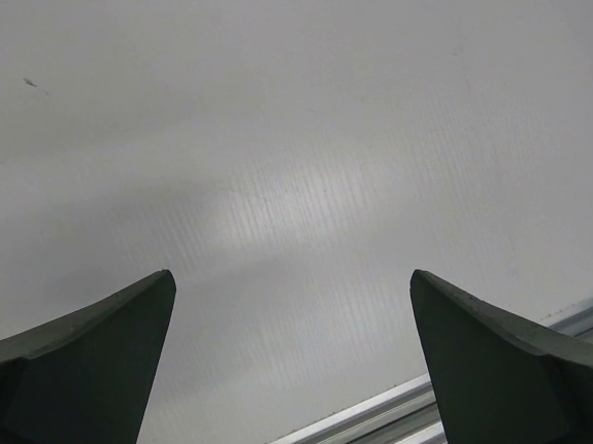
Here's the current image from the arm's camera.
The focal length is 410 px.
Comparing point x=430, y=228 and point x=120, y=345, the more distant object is point x=430, y=228.
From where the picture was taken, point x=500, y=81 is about 31.8 cm away.
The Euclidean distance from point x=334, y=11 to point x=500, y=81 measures 14.2 cm.
